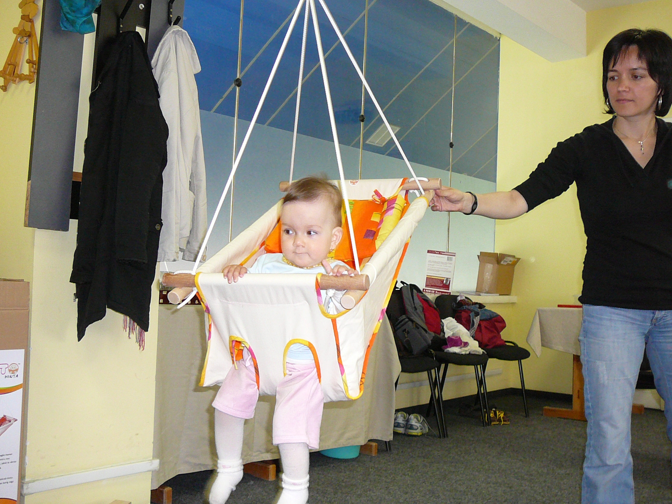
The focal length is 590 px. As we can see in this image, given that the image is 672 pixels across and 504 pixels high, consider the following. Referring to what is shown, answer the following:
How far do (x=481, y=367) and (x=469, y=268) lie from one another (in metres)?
1.53

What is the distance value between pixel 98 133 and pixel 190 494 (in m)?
1.54

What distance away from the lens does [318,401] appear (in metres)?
1.34

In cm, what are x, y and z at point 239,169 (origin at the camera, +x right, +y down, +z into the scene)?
(-59, -51, 360)

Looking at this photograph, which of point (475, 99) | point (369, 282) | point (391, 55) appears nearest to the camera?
point (369, 282)

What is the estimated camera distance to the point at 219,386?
254 centimetres

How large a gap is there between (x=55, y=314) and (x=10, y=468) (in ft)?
1.68

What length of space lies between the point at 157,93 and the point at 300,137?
2.02m

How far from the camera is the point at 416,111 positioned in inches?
203

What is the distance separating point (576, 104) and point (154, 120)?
4359 mm

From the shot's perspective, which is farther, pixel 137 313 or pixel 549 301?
pixel 549 301

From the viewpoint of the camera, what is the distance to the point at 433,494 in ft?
8.54

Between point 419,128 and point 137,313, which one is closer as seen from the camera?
point 137,313

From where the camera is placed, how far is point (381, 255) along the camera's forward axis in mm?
1357

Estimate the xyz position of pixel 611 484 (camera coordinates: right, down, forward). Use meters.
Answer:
(0.69, 0.59, 1.50)

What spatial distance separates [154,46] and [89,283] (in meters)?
0.95

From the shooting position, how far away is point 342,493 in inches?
101

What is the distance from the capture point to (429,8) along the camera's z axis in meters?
5.01

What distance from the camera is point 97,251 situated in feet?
6.41

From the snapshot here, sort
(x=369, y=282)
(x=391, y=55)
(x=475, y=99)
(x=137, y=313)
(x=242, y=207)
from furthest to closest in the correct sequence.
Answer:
1. (x=475, y=99)
2. (x=391, y=55)
3. (x=242, y=207)
4. (x=137, y=313)
5. (x=369, y=282)

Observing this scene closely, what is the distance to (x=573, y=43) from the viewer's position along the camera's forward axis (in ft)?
16.6

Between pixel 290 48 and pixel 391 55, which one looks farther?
pixel 391 55

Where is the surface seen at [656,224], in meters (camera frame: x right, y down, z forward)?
(0.82, -0.07, 1.53)
